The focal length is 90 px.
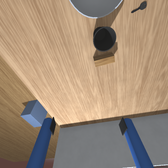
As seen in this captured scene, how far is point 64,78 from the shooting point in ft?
1.638

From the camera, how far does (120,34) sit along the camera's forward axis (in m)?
0.369

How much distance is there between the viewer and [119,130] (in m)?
0.718

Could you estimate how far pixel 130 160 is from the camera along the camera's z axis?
1.871 ft

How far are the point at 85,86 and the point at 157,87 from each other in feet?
1.469

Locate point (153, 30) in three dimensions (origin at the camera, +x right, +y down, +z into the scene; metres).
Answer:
(0.282, -0.218, 0.362)

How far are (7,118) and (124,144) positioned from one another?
240.9 centimetres

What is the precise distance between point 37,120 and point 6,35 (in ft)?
4.889

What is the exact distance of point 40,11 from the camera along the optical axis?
1.048ft

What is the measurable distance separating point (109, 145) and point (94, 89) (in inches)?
17.52

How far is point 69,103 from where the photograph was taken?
0.628m

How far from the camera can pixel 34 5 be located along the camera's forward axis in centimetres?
30.8

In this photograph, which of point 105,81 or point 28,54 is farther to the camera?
point 105,81

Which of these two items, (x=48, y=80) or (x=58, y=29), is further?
(x=48, y=80)

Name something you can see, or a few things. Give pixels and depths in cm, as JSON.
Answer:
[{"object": "block", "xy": [104, 59], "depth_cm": 38.4}, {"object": "cup", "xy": [104, 38], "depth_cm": 36.8}, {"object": "key", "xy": [141, 7], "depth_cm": 31.5}]

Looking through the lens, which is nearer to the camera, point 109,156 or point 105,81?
point 105,81

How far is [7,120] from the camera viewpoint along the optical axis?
2032mm

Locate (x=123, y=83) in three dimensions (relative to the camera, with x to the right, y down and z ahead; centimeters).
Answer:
(23.6, -0.5, 52.9)
